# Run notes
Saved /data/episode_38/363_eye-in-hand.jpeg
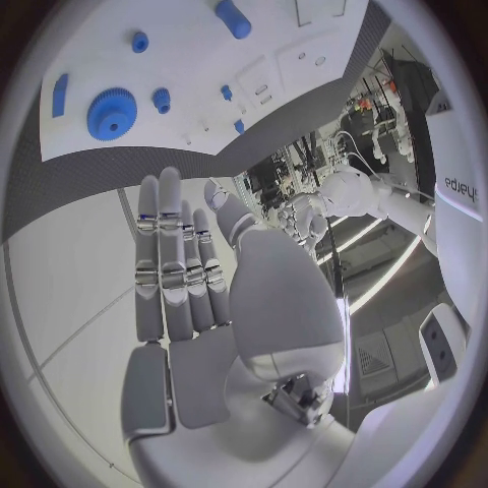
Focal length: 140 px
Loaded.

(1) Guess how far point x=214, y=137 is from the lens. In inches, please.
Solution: It's about 11.6 inches away.
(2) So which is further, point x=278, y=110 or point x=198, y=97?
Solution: Point x=278, y=110 is further.
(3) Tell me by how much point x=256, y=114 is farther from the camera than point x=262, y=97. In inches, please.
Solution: By about 2.5 inches.
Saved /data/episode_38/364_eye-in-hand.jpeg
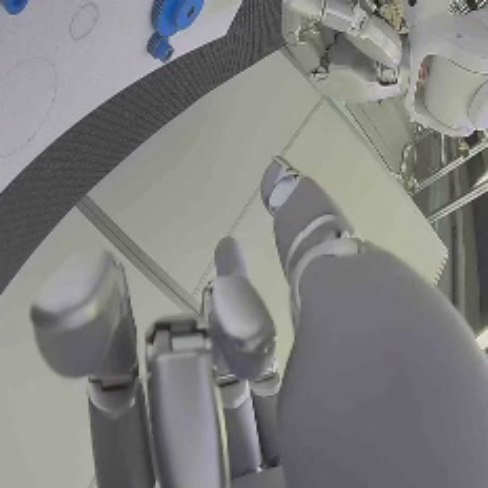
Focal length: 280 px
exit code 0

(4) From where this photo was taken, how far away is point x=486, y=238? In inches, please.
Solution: Its depth is about 83.8 inches.
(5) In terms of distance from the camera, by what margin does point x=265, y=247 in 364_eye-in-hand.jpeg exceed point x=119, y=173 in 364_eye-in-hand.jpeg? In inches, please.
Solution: It's 11.8 inches deeper.
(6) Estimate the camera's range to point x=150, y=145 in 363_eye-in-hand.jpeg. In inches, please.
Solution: It's 7.7 inches away.
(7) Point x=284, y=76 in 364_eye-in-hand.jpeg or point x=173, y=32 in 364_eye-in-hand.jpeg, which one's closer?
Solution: Point x=173, y=32 in 364_eye-in-hand.jpeg is the nearer one.
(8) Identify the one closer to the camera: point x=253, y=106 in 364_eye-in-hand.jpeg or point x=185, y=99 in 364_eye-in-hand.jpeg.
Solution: I'd say point x=185, y=99 in 364_eye-in-hand.jpeg.
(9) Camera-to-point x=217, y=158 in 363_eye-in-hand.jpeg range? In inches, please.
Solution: It's 17.1 inches away.
